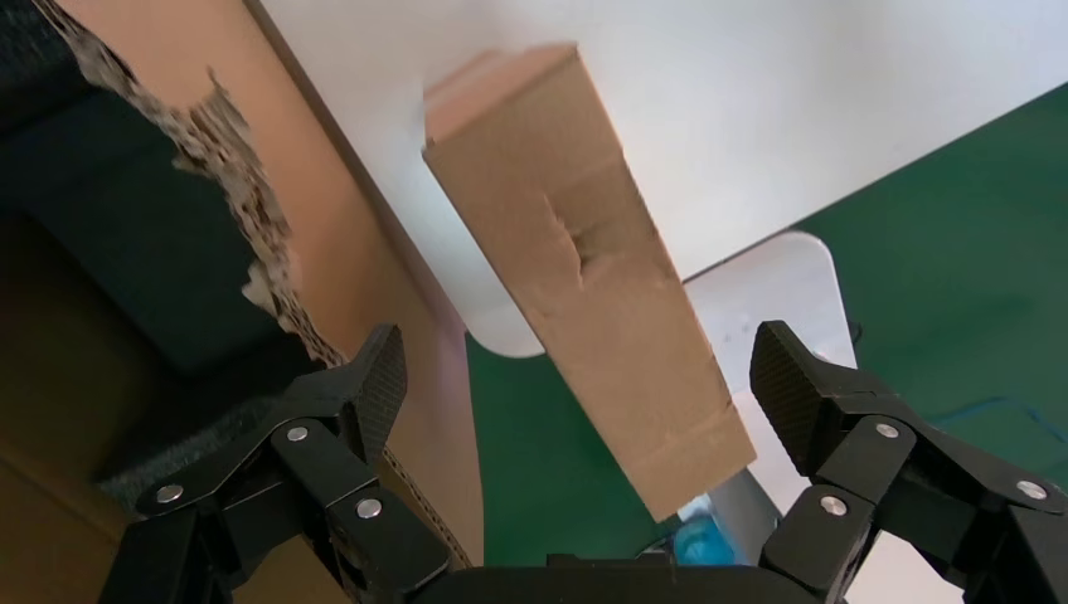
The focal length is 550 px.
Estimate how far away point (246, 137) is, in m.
0.19
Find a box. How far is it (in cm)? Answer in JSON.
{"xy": [524, 154], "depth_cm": 15.9}
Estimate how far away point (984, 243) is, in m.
1.52
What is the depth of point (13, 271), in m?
0.40
